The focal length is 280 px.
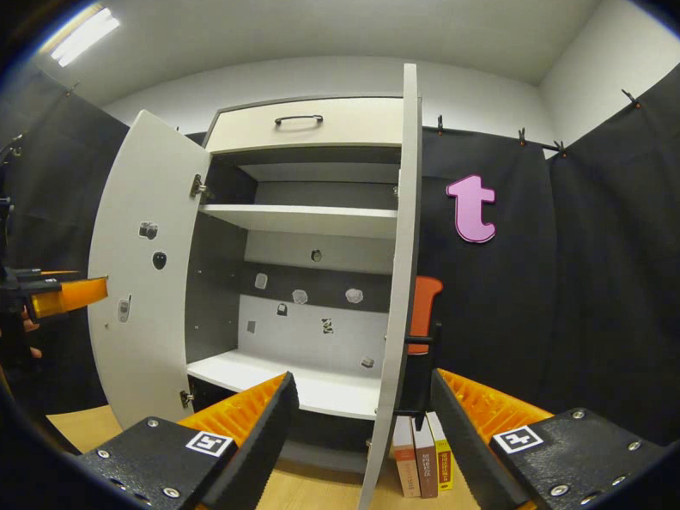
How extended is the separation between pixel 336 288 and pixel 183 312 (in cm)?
34.9

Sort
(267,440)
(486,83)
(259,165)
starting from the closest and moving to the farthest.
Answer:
(267,440)
(259,165)
(486,83)

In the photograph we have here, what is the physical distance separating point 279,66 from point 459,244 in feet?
6.225

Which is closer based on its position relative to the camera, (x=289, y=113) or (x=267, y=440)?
(x=267, y=440)

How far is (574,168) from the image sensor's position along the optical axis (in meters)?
0.544

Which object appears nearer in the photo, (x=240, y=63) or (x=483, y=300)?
(x=483, y=300)

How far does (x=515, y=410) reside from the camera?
6.8cm

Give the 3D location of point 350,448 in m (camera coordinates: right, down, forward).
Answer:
(0.011, 0.431, 0.412)

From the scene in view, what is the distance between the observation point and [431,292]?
0.623m

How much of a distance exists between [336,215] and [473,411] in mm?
352

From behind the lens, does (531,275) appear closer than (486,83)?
Yes

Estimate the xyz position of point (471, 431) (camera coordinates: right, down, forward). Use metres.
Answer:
(0.042, 0.067, 0.065)

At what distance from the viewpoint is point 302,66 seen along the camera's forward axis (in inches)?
59.35

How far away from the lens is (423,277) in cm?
63.8

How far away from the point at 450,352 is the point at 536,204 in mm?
511

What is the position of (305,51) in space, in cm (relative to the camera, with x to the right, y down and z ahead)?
(-29.5, -166.9, 147.2)

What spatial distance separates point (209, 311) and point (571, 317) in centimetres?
86.1

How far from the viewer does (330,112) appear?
435mm

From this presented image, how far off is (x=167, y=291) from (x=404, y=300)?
0.450m

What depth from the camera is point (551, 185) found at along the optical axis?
629 millimetres

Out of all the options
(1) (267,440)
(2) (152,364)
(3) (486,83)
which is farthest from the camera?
(3) (486,83)

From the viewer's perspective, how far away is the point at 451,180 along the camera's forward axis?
686 millimetres

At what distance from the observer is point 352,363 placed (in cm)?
63.0
